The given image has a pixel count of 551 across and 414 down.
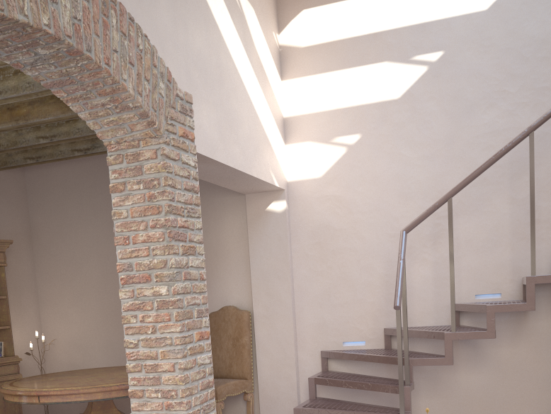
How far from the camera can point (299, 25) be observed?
20.5ft

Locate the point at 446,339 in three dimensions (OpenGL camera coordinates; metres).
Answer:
(1.25, -0.94, -4.61)

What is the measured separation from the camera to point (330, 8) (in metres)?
6.16

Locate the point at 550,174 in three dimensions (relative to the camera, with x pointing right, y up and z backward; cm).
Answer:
(220, 24, -539)

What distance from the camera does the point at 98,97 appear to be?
3.69 meters

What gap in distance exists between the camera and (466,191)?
5.59m

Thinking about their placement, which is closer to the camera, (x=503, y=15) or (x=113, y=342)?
(x=503, y=15)

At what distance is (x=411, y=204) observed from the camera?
18.8 feet

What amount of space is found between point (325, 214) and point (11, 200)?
10.8ft

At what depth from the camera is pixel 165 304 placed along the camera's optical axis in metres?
3.82

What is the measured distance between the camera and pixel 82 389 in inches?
171

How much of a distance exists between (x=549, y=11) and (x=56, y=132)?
4.06 meters

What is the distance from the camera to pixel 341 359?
5766 mm

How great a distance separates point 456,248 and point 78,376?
3.34 meters

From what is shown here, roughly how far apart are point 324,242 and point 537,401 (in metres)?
2.31

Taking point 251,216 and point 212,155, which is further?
point 251,216

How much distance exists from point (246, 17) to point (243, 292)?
2.30 meters

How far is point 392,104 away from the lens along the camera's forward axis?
5882 mm

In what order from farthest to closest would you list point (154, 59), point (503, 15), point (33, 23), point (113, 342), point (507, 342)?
1. point (113, 342)
2. point (503, 15)
3. point (507, 342)
4. point (154, 59)
5. point (33, 23)

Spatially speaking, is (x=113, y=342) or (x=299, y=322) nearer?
(x=299, y=322)

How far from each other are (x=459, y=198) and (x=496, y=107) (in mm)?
747

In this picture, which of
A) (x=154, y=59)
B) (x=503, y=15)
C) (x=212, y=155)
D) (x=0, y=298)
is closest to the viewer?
(x=154, y=59)

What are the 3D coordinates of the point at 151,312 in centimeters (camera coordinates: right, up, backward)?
(-75, -62, -385)
